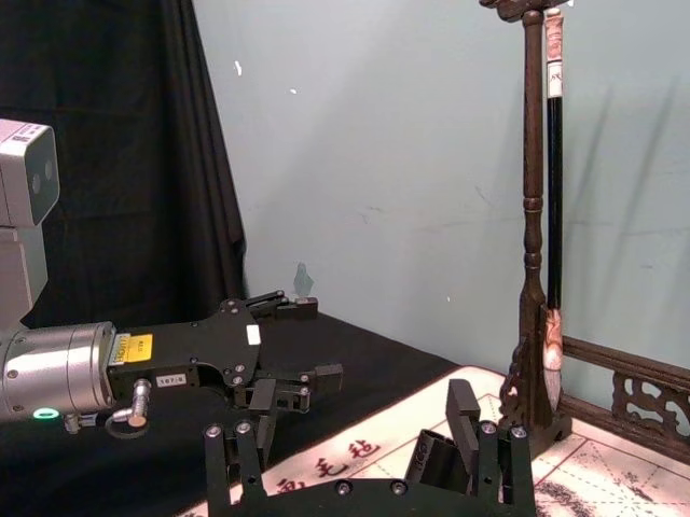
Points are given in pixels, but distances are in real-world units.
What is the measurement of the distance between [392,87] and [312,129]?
0.17 metres

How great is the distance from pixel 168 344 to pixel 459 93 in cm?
36.3

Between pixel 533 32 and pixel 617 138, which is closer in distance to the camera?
pixel 533 32

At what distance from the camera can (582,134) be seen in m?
0.35

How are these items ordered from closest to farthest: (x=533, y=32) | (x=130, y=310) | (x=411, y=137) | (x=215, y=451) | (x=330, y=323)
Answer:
(x=215, y=451)
(x=533, y=32)
(x=411, y=137)
(x=330, y=323)
(x=130, y=310)

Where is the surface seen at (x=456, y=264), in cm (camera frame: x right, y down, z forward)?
(12.9, 0.7, 48.2)

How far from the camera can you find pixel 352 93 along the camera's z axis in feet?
1.83

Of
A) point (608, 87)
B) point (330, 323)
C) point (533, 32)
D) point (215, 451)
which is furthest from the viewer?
point (330, 323)

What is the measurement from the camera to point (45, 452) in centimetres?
40.1

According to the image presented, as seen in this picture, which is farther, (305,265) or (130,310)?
(130,310)

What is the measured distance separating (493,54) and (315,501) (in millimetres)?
419

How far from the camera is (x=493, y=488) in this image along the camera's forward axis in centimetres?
11.9

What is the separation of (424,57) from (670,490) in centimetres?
43.6

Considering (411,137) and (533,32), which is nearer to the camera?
(533,32)

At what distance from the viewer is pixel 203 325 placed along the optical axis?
0.30 m

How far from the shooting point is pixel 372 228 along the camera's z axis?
0.58 meters

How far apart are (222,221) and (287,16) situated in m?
0.40

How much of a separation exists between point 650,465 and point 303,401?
0.862 feet

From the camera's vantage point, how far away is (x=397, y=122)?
510mm

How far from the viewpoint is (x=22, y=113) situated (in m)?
0.68

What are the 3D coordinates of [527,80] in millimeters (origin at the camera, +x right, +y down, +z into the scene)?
(122, -117, 277)

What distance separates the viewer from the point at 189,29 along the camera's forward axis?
817 millimetres

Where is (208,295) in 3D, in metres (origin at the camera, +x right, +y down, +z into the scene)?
(-0.267, 0.074, 0.847)
